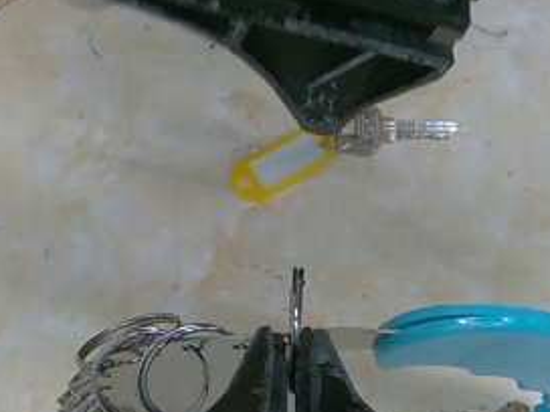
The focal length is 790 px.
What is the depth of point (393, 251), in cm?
32.0
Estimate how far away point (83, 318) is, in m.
0.322
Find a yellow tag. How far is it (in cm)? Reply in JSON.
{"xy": [302, 156], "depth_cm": 34.2}
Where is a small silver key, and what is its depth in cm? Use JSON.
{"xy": [387, 132], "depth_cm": 34.1}
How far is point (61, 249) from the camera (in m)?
0.336
